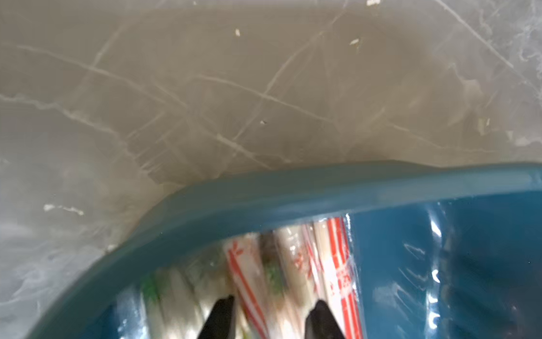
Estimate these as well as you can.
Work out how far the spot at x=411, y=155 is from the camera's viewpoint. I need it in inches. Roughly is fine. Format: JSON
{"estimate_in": 6}
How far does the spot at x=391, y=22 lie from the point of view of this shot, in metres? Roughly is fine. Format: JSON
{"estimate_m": 0.13}
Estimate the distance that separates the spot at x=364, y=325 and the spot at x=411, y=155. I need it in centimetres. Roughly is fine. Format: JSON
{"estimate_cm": 7}
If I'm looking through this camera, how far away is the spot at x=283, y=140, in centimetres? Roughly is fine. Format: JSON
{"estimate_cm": 12}
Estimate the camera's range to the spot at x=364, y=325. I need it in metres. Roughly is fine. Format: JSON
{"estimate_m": 0.14}
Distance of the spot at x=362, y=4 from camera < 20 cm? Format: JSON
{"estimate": true}
